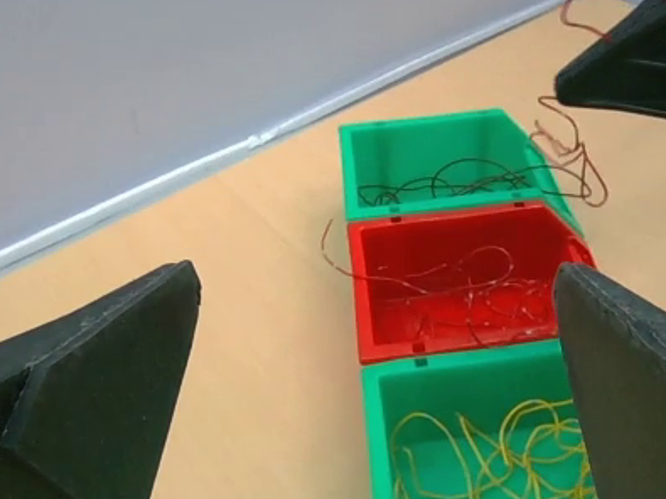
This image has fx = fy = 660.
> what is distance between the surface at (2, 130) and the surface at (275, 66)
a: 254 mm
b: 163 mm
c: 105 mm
a
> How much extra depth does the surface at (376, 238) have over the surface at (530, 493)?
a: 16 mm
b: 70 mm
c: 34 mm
b
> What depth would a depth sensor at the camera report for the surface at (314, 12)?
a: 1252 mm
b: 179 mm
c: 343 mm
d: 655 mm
d
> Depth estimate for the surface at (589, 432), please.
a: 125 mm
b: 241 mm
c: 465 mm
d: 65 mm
a
